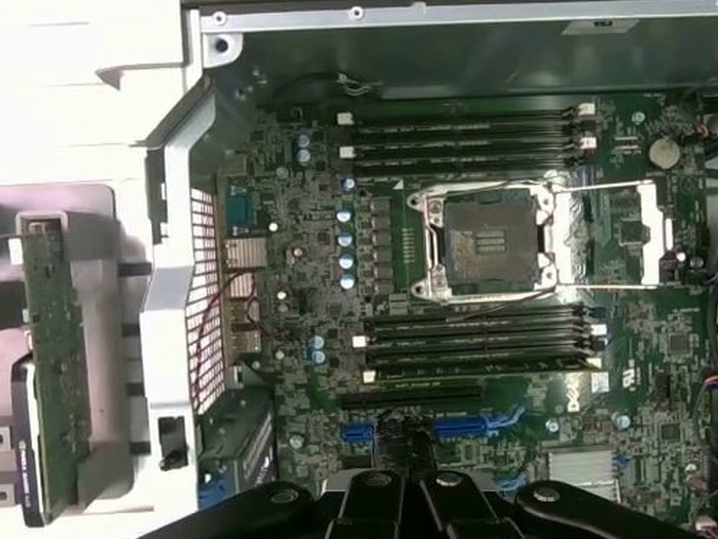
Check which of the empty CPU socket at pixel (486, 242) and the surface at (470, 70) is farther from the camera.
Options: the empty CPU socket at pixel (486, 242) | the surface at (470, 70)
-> the empty CPU socket at pixel (486, 242)
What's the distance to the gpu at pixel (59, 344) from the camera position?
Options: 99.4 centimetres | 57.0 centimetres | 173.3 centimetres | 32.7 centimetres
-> 32.7 centimetres
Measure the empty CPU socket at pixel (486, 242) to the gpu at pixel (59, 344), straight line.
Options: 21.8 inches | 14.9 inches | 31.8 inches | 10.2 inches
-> 10.2 inches
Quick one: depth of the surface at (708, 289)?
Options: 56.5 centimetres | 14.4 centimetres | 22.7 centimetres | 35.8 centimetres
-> 35.8 centimetres
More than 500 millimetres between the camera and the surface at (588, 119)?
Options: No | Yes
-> No
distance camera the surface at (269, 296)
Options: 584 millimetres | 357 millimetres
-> 357 millimetres
